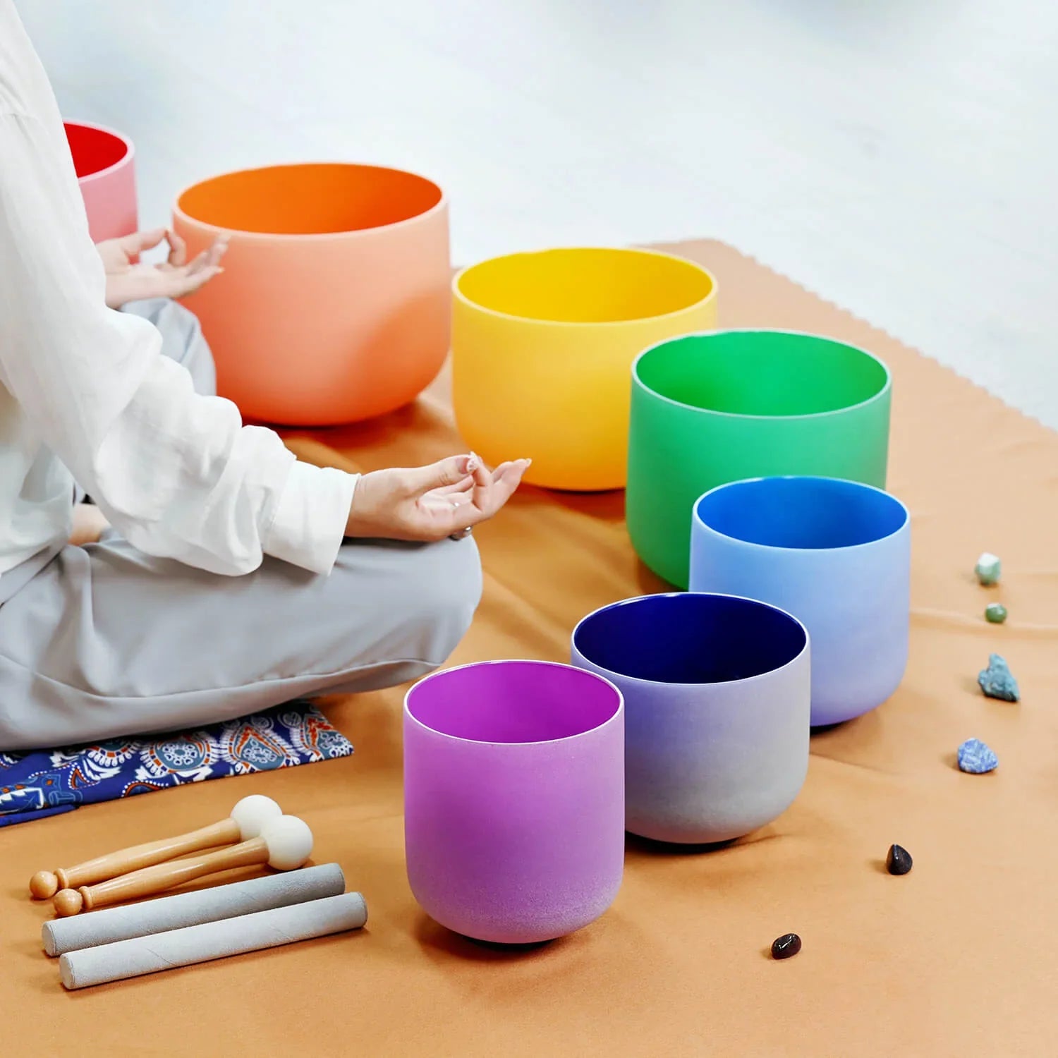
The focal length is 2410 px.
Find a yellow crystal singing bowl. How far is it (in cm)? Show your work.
Pixel: (564, 355)
Opposite edges: (475, 450), (659, 253)
Span in the image = √((659 - 475)² + (450 - 253)²) = 270 px
Actual span ≈ 27.9 cm
Distance from the camera = focal length · actual span / span in the image = 2410 · 27.9 / 270 = 249.0 cm
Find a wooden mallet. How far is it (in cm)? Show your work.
Pixel: (160, 877)
Opposite edges: (56, 907), (310, 835)
Span in the image = √((310 - 56)² + (907 - 835)²) = 264 px
Actual span ≈ 20.2 cm
Distance from the camera = focal length · actual span / span in the image = 2410 · 20.2 / 264 = 184.4 cm
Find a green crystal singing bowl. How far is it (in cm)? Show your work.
Pixel: (745, 425)
Opposite edges: (628, 476), (884, 366)
Span in the image = √((884 - 628)² + (476 - 366)²) = 279 px
Actual span ≈ 26.5 cm
Distance from the camera = focal length · actual span / span in the image = 2410 · 26.5 / 279 = 228.9 cm
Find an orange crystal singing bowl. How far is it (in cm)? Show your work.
Pixel: (321, 289)
Opposite edges: (239, 173), (404, 403)
Span in the image = √((404 - 239)² + (403 - 173)²) = 283 px
Actual span ≈ 30.5 cm
Distance from the camera = focal length · actual span / span in the image = 2410 · 30.5 / 283 = 259.7 cm
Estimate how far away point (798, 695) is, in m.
1.855
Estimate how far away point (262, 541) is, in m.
1.923
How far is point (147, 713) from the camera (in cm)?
199.6
